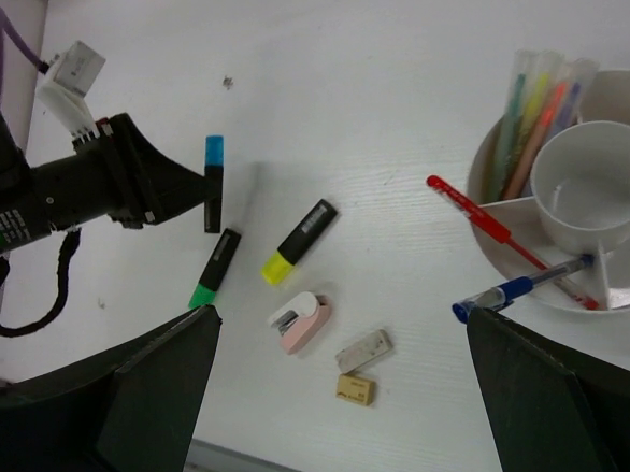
### Relative to the gripper, which way, right or left in the camera view, is the red pen at pixel x=478, y=217's sideways misalignment?
right

### If this photo were printed on thin paper, held up to a light and viewed from the back, on which side would the small white cup at pixel x=596, y=176 be: right or left?
left

### To reach the small white cup at pixel x=596, y=176 from the image centre, should the gripper move towards or away from the image's left edge?
away from

